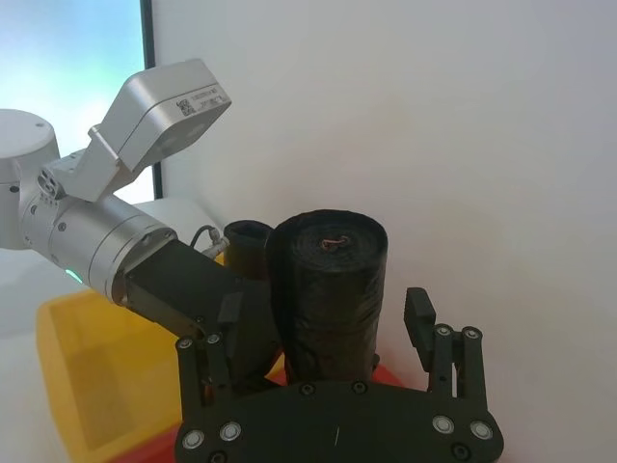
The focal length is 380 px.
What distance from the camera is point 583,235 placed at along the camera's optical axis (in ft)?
0.70

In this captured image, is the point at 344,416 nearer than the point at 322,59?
Yes

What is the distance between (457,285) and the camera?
0.951 ft

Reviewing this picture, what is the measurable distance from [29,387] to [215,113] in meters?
0.35

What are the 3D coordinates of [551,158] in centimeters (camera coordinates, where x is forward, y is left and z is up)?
(21.9, -14.1, 4.3)

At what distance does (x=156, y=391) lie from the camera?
370 millimetres

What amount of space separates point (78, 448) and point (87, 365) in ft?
0.49

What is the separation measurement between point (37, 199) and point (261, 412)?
20.1cm

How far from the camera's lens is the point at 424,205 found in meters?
0.30

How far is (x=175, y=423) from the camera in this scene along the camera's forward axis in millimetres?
266

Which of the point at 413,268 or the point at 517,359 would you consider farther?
the point at 413,268

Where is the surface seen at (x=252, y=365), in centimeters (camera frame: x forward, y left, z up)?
(20.0, 3.1, -7.1)

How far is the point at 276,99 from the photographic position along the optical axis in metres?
0.44

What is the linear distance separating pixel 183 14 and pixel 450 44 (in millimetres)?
514

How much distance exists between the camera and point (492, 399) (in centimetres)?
28.2

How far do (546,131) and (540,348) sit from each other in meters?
0.14

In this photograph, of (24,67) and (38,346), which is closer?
(38,346)

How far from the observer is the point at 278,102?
0.44 m

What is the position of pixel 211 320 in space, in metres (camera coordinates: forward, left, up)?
(0.208, 0.054, -0.049)

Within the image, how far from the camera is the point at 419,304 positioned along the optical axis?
6.37 inches

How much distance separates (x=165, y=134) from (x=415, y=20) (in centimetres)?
22.5

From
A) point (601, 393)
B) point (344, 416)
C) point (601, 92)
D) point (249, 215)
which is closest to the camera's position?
point (344, 416)

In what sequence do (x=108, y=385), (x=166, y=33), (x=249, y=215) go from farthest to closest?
1. (x=166, y=33)
2. (x=249, y=215)
3. (x=108, y=385)
